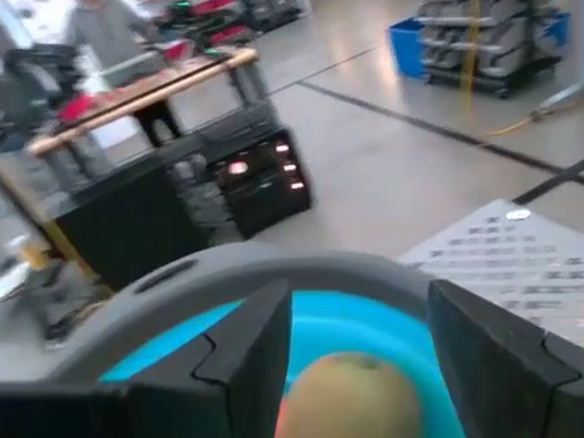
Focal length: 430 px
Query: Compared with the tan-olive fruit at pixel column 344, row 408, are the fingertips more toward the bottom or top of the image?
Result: top
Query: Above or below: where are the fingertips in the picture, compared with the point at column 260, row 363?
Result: above
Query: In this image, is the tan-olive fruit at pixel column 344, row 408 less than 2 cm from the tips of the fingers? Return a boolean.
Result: false
